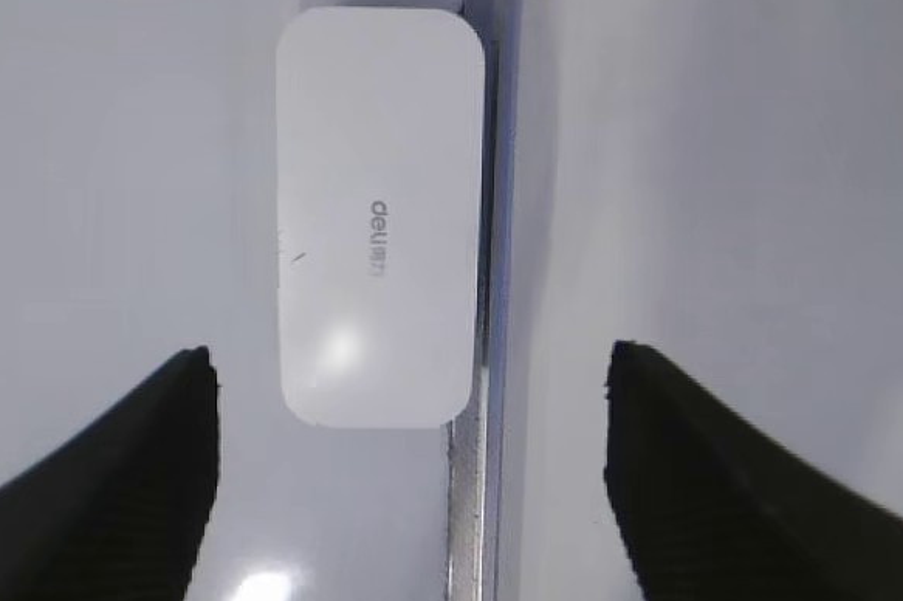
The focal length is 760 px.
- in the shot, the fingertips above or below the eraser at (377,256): below
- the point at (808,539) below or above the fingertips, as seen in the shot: below
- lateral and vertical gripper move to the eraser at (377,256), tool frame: 0.9 centimetres to the left, then 3.3 centimetres down
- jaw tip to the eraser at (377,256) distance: 12.3 centimetres
